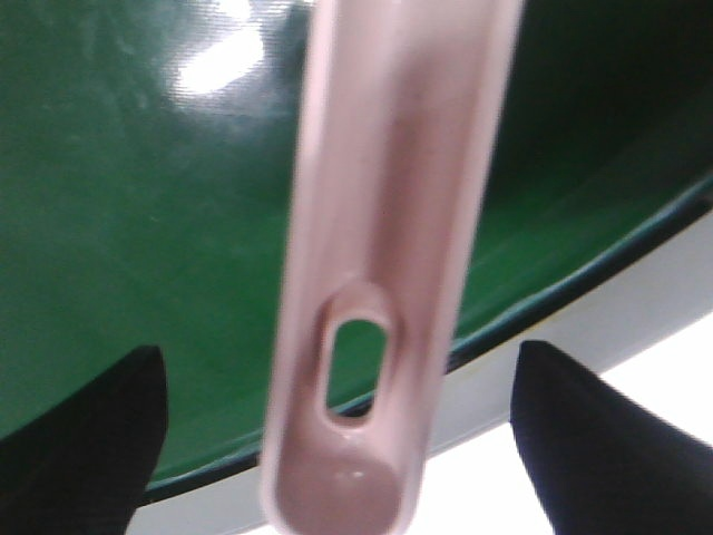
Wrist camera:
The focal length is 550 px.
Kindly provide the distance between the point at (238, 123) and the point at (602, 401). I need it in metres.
0.128 m
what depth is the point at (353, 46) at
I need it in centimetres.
Depth: 11.6 cm.
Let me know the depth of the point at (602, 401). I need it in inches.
3.6 in from the camera.
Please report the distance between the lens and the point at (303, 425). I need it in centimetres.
Depth: 11.1 cm.
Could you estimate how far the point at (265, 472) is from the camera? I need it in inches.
About 4.3 in from the camera.
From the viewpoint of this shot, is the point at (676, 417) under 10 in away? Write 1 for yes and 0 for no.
1
